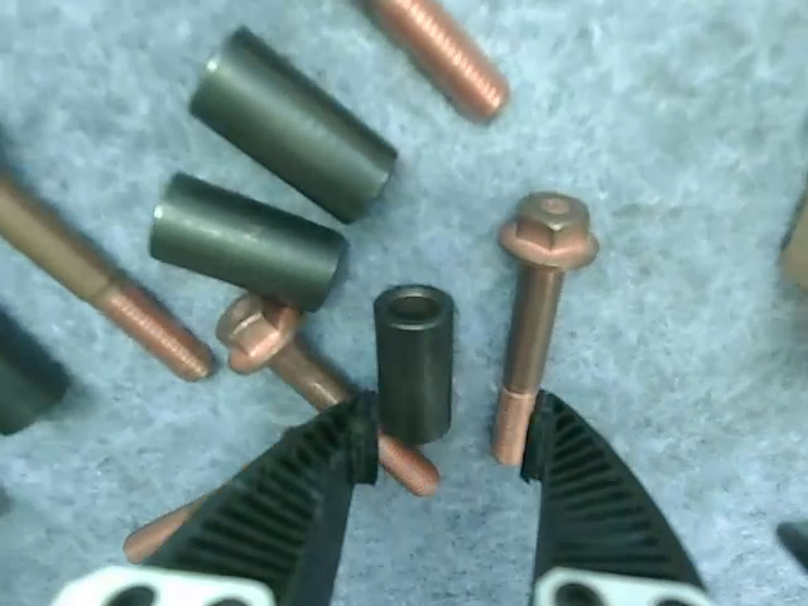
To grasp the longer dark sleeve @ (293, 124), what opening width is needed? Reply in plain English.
Somewhere near 17 millimeters.

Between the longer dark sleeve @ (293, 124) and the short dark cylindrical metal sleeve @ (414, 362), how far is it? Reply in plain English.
approx 54 millimeters

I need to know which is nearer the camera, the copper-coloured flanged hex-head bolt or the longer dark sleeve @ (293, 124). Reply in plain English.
Pretty sure it's the longer dark sleeve.

